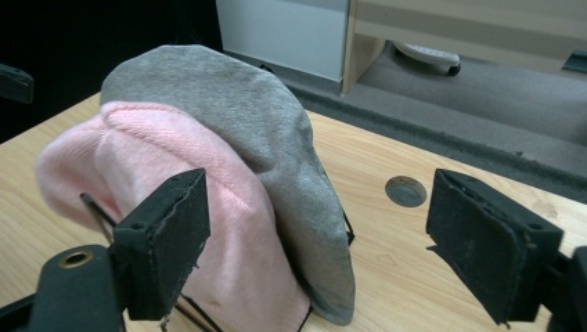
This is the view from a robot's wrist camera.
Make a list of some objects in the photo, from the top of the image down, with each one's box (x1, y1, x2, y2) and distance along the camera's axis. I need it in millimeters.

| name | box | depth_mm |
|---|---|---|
| gray fabric hat | [101, 46, 356, 325] | 167 |
| pink fleece hat | [36, 102, 310, 331] | 174 |

